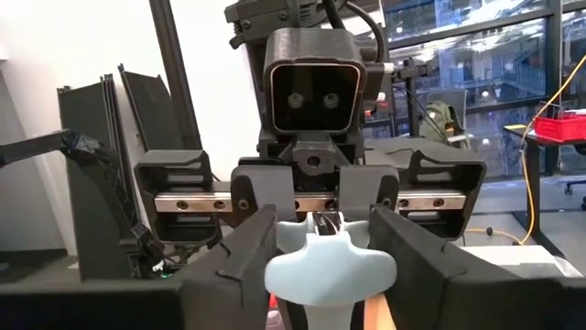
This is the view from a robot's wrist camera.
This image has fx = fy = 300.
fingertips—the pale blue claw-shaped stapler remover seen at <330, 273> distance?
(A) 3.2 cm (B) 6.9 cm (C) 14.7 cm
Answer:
(A) 3.2 cm
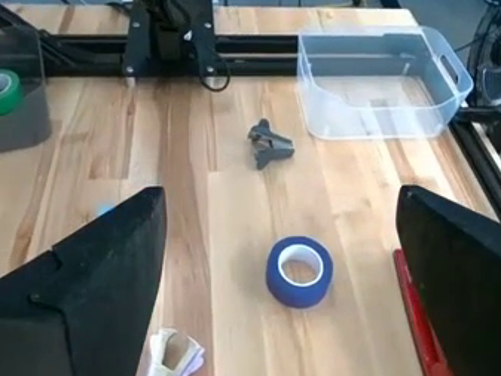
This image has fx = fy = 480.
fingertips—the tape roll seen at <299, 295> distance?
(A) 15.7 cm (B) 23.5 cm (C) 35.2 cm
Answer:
(C) 35.2 cm
